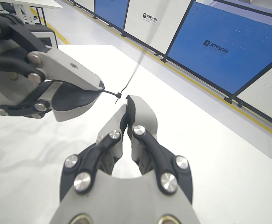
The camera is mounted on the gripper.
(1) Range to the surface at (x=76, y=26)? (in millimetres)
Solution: 2094 millimetres
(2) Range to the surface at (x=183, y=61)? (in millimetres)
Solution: 2107 millimetres
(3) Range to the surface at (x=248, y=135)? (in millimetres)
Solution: 1383 millimetres
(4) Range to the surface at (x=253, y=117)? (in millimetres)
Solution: 1627 millimetres
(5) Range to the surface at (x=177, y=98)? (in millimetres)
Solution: 437 millimetres
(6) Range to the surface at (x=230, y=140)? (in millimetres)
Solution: 368 millimetres
